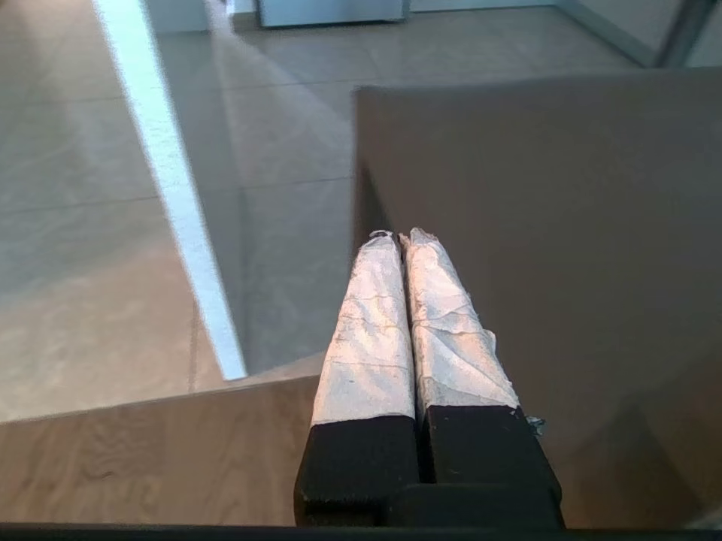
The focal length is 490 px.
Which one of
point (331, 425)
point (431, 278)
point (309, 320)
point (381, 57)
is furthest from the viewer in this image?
point (381, 57)

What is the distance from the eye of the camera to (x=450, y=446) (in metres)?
0.075

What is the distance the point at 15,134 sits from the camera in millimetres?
1484

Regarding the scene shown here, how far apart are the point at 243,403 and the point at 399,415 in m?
0.834

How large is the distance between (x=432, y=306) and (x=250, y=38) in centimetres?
221.6

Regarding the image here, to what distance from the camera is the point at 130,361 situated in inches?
35.81

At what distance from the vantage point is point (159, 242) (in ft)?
3.791

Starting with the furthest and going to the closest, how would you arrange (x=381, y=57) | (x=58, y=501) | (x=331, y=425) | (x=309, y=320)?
(x=381, y=57), (x=309, y=320), (x=58, y=501), (x=331, y=425)

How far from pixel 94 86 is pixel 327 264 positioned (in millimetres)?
1230

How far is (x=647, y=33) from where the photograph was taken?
1774 millimetres

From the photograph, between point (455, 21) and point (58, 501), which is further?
point (455, 21)

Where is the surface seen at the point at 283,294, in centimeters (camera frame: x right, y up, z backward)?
(-16.3, -5.2, -104.3)

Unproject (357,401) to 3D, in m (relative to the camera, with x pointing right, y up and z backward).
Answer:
(0.000, -0.022, -0.082)

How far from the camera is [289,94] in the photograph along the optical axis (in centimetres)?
169.5

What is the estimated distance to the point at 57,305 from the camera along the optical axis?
100.4 centimetres

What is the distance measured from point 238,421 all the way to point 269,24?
5.997 ft

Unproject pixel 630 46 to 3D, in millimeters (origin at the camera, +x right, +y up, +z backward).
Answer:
(1033, 856, -1868)

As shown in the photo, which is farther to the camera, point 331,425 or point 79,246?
point 79,246

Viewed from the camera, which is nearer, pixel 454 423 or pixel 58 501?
pixel 454 423

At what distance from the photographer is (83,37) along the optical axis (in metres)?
1.992

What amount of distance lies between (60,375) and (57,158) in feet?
2.600

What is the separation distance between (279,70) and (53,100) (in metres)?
0.780

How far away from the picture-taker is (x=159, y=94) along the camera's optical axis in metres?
0.496
